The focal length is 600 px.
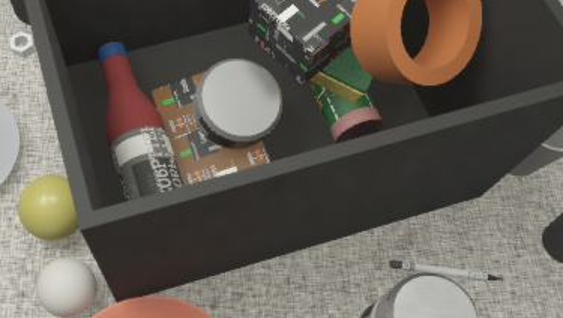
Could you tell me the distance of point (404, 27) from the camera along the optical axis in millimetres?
712

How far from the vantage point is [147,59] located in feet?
2.284

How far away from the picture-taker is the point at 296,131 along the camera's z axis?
0.680m

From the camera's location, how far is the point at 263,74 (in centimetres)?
59.2

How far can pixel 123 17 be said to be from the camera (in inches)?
25.31

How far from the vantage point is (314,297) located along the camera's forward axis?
1.971ft

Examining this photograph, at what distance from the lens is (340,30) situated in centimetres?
55.8

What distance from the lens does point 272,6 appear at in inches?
21.96
